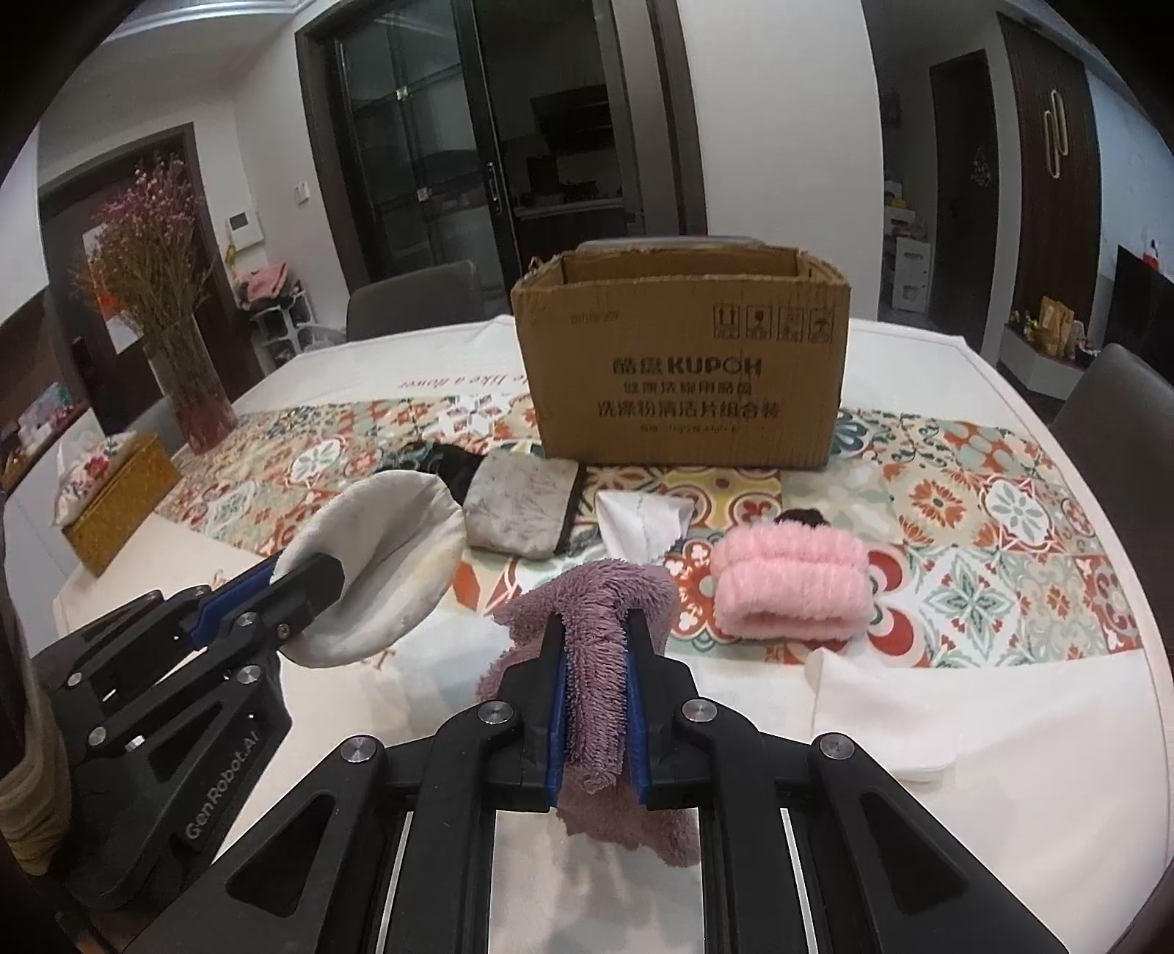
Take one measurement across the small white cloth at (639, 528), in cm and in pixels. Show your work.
Actual span ≈ 5.8 cm
Opposite edges: (599, 524), (686, 533)
Apparent span = sqrt((686 - 599)^2 + (533 - 524)^2) = 87 px
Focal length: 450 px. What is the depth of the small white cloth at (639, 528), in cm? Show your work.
Distance from the camera = focal length * actual span / apparent span = 450 * 5.8 / 87 = 30.0 cm
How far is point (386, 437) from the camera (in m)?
0.48
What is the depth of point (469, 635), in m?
0.26
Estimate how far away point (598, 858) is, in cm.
15.8
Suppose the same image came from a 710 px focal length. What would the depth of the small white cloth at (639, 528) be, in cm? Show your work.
Distance from the camera = focal length * actual span / apparent span = 710 * 5.8 / 87 = 47.3 cm
